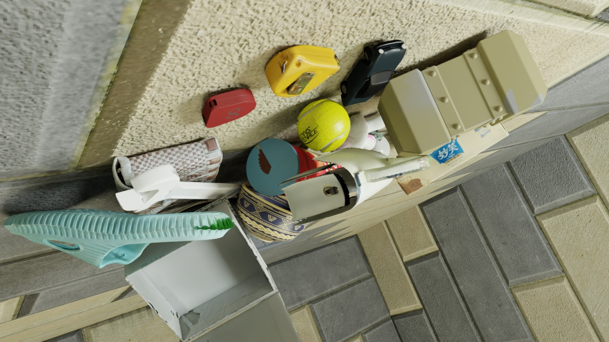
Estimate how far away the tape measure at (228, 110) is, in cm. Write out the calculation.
Edges: (202, 115), (254, 98)
Actual size parallel to the image plane: about 5.7 cm
Apparent size = sqrt((254 - 202)^2 + (115 - 98)^2) = 55 px
Focal length: about 440 px
Depth = focal length * actual size / apparent size = 440 * 5.7 / 55 = 45.6 cm
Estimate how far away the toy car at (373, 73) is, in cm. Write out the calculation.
Edges: (389, 40), (346, 106)
Actual size parallel to the image plane: about 9.0 cm
Apparent size = sqrt((389 - 346)^2 + (106 - 40)^2) = 79 px
Depth = focal length * actual size / apparent size = 440 * 9.0 / 79 = 50.1 cm
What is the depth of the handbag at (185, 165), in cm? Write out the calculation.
Edges: (114, 181), (222, 159)
Actual size parallel to the image plane: about 14.5 cm
Apparent size = sqrt((222 - 114)^2 + (181 - 159)^2) = 110 px
Depth = focal length * actual size / apparent size = 440 * 14.5 / 110 = 58.0 cm
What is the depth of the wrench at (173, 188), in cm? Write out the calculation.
Edges: (120, 204), (239, 184)
Actual size parallel to the image plane: about 14.8 cm
Apparent size = sqrt((239 - 120)^2 + (204 - 184)^2) = 121 px
Depth = focal length * actual size / apparent size = 440 * 14.8 / 121 = 53.8 cm
